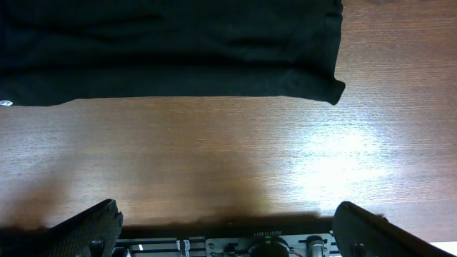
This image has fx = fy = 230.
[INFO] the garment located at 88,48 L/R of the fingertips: Left
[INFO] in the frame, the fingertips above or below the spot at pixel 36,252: Above
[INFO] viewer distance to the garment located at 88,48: 0.273 meters
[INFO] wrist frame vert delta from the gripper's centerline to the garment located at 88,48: Up by 0.043 meters
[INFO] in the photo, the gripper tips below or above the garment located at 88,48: Below
